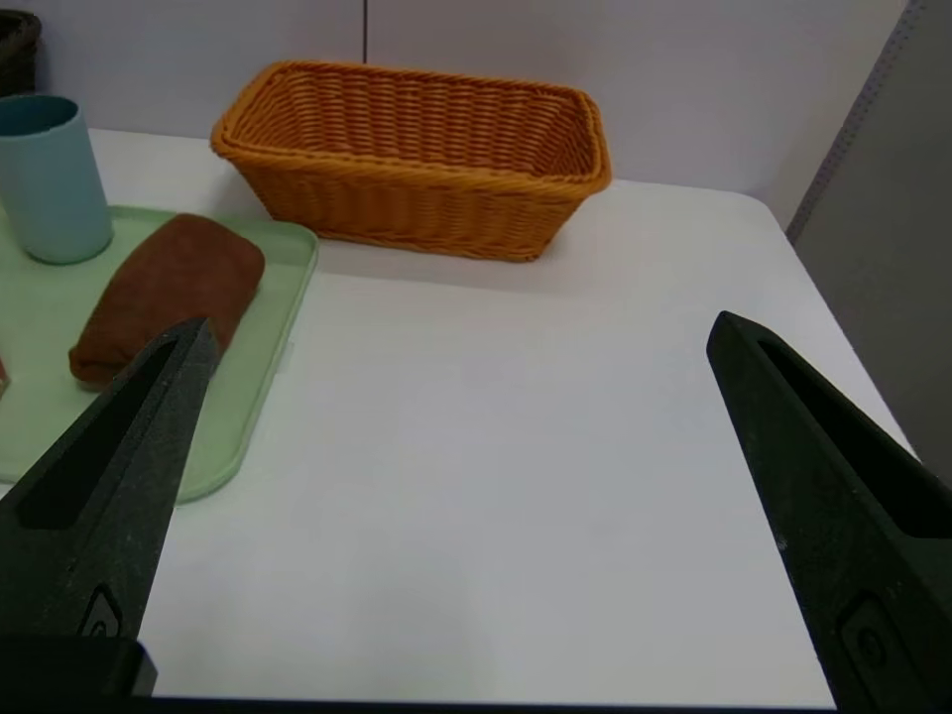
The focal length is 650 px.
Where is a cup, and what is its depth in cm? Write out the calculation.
Position in the image: (57, 204)
Opposite edges: (0, 197), (92, 155)
Apparent size = √((92 - 0)² + (197 - 155)²) = 101 px
Actual size ≈ 6.6 cm
Depth = focal length · actual size / apparent size = 650 · 6.6 / 101 = 42.5 cm
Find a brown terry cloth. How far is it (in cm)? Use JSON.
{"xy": [188, 276], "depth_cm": 39.4}
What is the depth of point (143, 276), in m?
0.380
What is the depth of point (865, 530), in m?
0.074
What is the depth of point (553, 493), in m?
0.359
